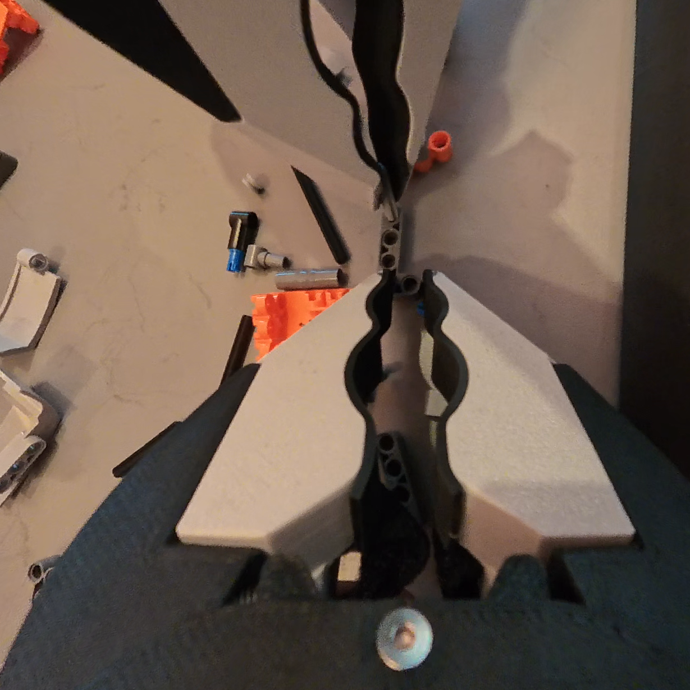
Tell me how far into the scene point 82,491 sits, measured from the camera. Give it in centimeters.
Estimated at 19.2cm.
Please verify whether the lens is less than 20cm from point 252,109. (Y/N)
Y
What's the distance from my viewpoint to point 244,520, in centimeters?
Its depth is about 6.9cm.
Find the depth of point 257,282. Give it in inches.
It's about 7.0in away.
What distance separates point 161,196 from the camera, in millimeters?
It's 199mm away.
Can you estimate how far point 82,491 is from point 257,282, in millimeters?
Approximately 105mm.
